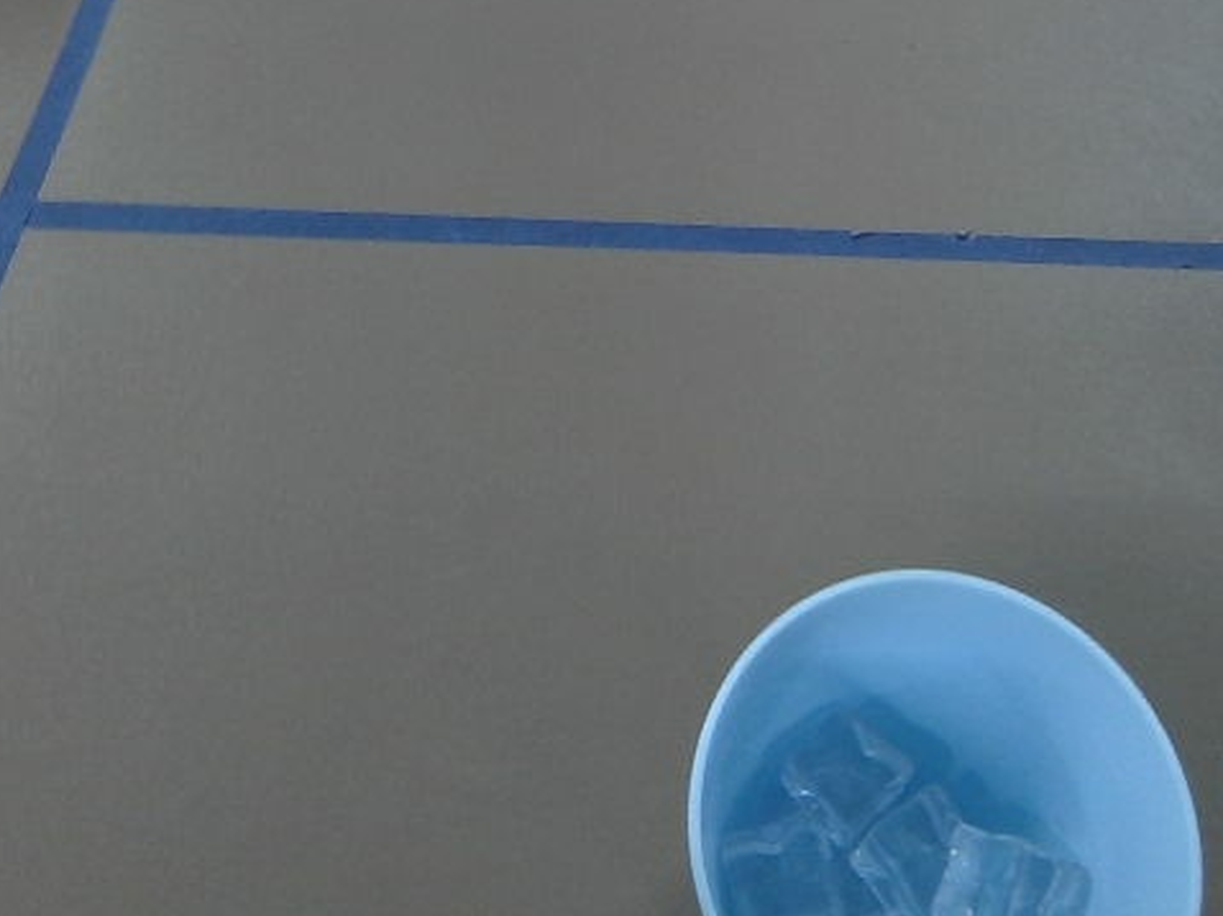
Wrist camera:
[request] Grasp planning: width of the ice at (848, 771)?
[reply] 0.8 inches
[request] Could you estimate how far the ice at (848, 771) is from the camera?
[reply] 9.6 inches
